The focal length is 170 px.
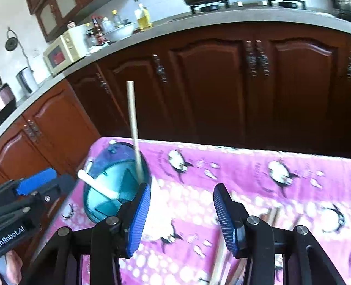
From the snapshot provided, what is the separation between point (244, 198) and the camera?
0.263 m

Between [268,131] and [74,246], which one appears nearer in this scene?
[74,246]

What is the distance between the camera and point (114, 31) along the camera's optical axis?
68.0 centimetres

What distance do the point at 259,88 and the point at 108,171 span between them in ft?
2.057

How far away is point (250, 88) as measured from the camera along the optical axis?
2.053 feet

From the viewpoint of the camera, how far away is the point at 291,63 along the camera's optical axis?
1.557 feet

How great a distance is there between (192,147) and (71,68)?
1.041 metres

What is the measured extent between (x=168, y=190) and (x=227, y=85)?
0.527 m

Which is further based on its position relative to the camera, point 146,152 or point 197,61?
point 197,61

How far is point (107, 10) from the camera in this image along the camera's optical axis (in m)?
1.029

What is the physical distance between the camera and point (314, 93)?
1.636 ft

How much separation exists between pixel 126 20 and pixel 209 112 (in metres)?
0.918

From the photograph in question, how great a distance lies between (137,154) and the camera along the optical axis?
0.742 feet

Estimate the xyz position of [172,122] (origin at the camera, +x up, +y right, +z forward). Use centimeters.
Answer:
(10.9, -1.6, 93.8)

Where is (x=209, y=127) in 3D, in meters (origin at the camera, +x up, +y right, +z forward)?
(0.076, 0.174, 0.868)

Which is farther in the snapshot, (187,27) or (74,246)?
(187,27)

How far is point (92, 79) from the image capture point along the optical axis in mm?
908
